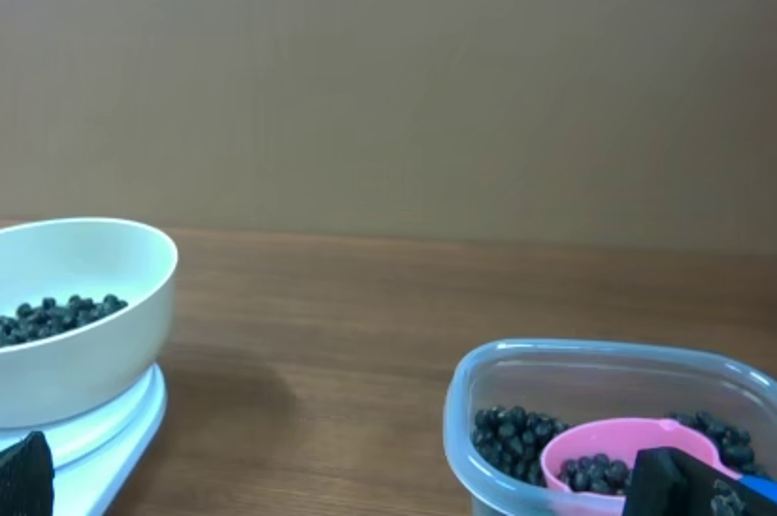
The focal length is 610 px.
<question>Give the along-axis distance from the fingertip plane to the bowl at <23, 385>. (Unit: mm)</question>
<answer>168 millimetres</answer>
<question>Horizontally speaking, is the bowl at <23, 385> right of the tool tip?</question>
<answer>no</answer>
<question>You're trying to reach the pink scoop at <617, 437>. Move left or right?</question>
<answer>right</answer>
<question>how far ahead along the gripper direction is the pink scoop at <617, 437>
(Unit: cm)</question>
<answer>16.6 centimetres</answer>
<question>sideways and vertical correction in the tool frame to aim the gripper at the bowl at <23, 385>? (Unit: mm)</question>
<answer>160 millimetres to the left, 110 millimetres down</answer>
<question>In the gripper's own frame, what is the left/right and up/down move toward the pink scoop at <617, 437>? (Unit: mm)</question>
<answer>132 millimetres to the right, 139 millimetres down</answer>
